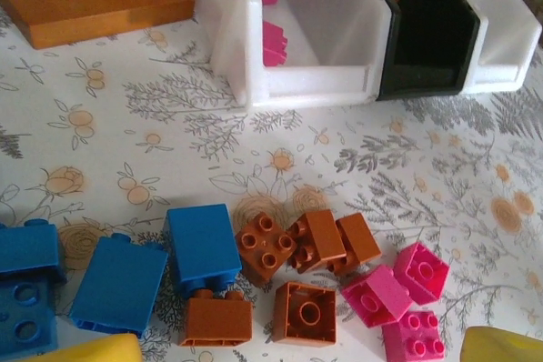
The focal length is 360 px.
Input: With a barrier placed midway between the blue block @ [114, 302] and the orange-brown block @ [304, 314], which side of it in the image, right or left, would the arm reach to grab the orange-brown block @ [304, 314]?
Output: right
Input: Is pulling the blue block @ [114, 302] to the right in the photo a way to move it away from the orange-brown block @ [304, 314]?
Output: no
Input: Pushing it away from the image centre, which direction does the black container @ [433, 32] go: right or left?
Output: right
